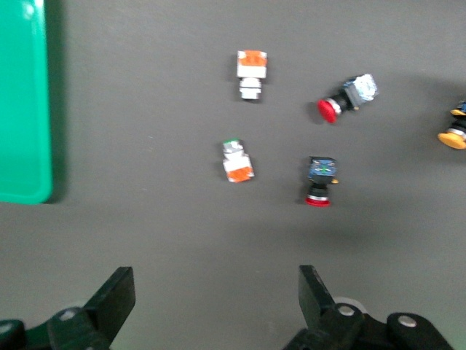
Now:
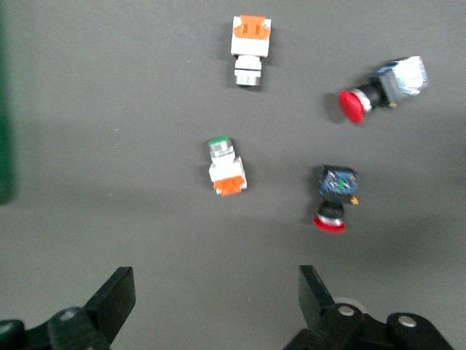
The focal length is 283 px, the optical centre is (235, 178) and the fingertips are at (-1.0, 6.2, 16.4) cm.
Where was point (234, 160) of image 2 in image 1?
[242, 154]
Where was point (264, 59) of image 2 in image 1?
[262, 80]
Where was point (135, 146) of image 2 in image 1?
[165, 149]
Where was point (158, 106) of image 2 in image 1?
[183, 118]
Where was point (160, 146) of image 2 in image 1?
[184, 147]
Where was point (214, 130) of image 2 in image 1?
[226, 134]
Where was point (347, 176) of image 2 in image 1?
[328, 162]
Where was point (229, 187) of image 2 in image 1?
[240, 176]
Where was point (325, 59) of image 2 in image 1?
[306, 78]
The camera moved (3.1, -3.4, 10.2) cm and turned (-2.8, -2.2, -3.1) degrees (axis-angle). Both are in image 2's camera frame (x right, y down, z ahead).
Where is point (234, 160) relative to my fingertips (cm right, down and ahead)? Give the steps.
In image 1: (242, 154)
Lens distortion: small
Without the rotation = (242, 154) rotated by (2.8, 2.2, 3.1) degrees = (255, 141)
Disparity in x = 255 − 234 = 21 px
Pixels from centre = 255 − 235 = 20 px
Depth = (focal length × move right − pixels from centre × move ahead) / disparity = (283 × 3.1 − 20 × 10.2) / 21 = (877.3 − 204) / 21 = 673.3 / 21 = 32.1 cm
Right of the camera = (x − centre x) × depth / focal length = (234 − 235) × 32.1 / 283 = -0.1 cm
Down from the camera = (y − centre y) × depth / focal length = (160 − 178) × 32.1 / 283 = -2.0 cm
From the fingertips = (right, down, depth) − fingertips = (-0.1, -2.0, 32.1) − (-1.0, 6.2, 16.4) = (0.9, -8.2, 15.7) cm
Would closing now pinch that exact spot? no
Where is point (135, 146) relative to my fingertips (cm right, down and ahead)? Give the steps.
In image 1: (165, 149)
Lens distortion: small
Without the rotation = (165, 149) rotated by (2.8, 2.2, 3.1) degrees = (178, 132)
Disparity in x = 178 − 135 = 43 px
Pixels from centre = 178 − 235 = -57 px
Depth = (focal length × move right − pixels from centre × move ahead) / disparity = (283 × 3.1 − (-57) × 10.2) / 43 = (877.3 − (-581.4)) / 43 = 1458.7 / 43 = 33.9 cm
Right of the camera = (x − centre x) × depth / focal length = (135 − 235) × 33.9 / 283 = -12.0 cm
Down from the camera = (y − centre y) × depth / focal length = (146 − 178) × 33.9 / 283 = -3.8 cm
From the fingertips = (right, down, depth) − fingertips = (-12.0, -3.8, 33.9) − (-1.0, 6.2, 16.4) = (-11.0, -10.0, 17.5) cm
Would closing now pinch that exact spot? no
